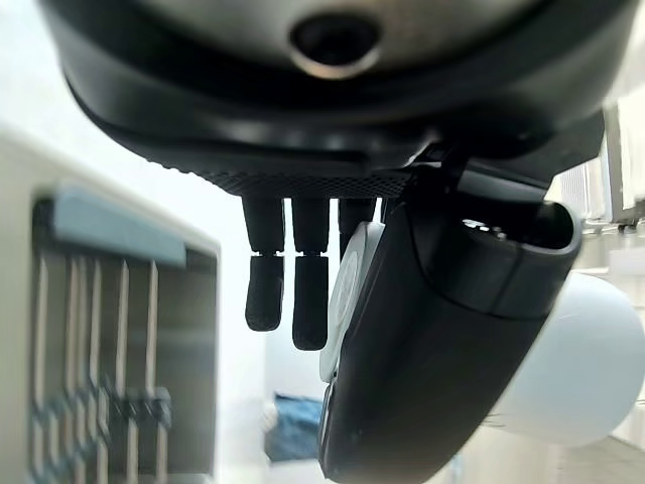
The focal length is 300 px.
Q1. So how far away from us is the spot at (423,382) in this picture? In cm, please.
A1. 8.0

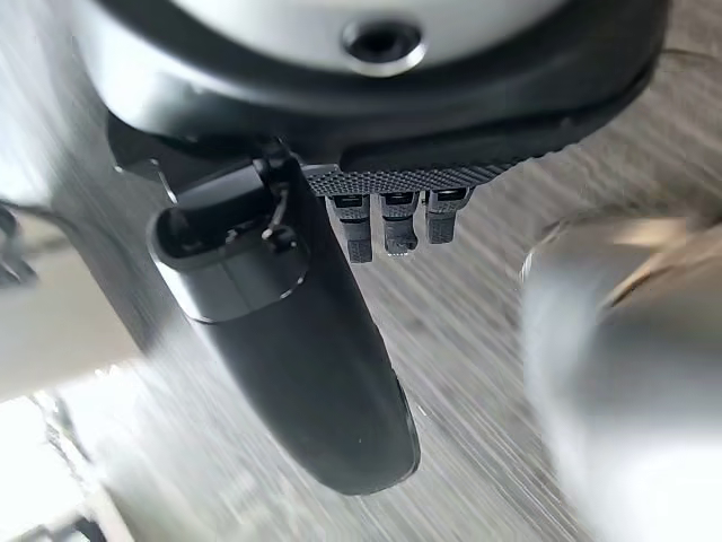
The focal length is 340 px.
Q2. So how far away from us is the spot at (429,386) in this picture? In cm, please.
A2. 78.7

